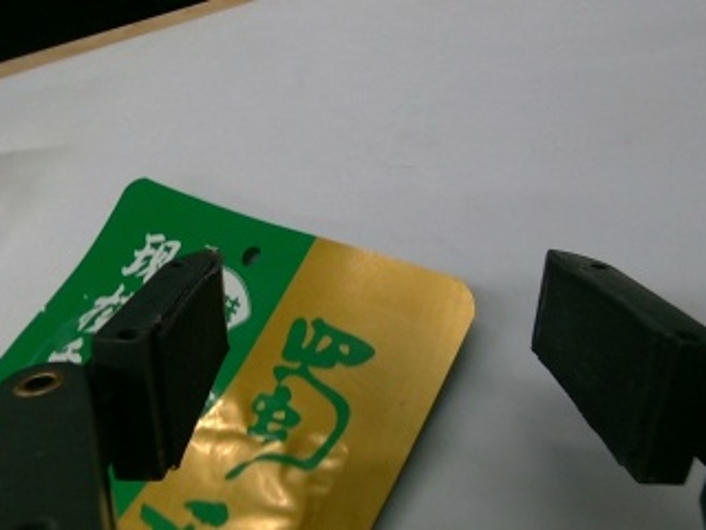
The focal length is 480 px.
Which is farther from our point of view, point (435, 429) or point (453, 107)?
point (453, 107)

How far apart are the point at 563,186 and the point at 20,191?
0.297 m

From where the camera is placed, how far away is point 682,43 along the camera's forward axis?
0.564 feet

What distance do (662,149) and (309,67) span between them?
0.549 feet

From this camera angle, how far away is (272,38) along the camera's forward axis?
0.282 m

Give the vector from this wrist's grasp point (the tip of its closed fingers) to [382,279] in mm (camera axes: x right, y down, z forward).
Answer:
(3, -4, 27)

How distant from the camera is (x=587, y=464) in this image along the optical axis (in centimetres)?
10.9

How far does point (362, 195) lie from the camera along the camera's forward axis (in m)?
0.180

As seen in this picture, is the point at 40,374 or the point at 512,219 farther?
the point at 512,219

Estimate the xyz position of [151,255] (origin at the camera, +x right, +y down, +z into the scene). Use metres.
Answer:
(-0.079, -0.004, 0.184)

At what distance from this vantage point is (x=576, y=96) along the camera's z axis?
0.570 feet

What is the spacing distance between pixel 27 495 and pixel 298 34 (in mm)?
276

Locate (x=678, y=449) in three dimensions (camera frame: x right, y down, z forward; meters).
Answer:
(0.047, 0.027, 0.071)

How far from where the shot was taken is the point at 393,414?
12.0cm

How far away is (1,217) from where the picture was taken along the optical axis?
27.0cm

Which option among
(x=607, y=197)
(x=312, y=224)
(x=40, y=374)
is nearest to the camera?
(x=40, y=374)

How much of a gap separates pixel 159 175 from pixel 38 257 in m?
0.072

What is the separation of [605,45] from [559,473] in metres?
0.159

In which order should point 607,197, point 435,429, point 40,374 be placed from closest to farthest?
1. point 40,374
2. point 435,429
3. point 607,197

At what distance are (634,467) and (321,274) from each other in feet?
0.311

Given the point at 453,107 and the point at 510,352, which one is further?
the point at 453,107

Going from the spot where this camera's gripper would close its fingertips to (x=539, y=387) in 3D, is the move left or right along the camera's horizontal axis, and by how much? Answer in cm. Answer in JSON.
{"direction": "right", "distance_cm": 4.1}

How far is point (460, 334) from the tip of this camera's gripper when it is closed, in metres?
0.027

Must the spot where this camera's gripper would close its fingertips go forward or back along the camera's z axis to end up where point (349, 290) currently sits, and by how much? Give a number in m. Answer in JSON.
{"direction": "forward", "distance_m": 0.028}

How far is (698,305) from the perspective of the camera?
12.1 centimetres

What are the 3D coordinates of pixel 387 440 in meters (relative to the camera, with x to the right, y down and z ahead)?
(0.008, 0.043, 0.118)

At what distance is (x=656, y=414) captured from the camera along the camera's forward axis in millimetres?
70
